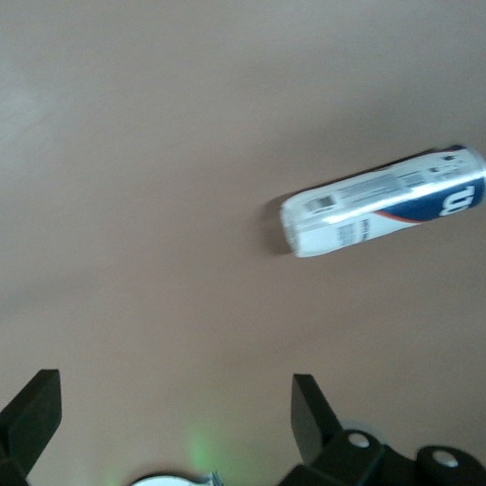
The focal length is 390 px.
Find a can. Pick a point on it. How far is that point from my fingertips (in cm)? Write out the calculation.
Where the fingertips would meet: at (177, 395), depth ≈ 16.4 cm
Can: at (437, 182), depth ≈ 41.6 cm
Forward = object depth − fingertip depth = 41.6 − 16.4 = 25.2 cm
Right of the fingertips ≈ 26.3 cm
Down from the fingertips ≈ -13.1 cm
Total distance = √(forward² + right² + down²) = √(25.2² + 26.3² + (-13.1)²) = 38.7 cm
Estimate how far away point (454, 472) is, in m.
0.091
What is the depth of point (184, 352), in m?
0.553
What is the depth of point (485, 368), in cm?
62.1
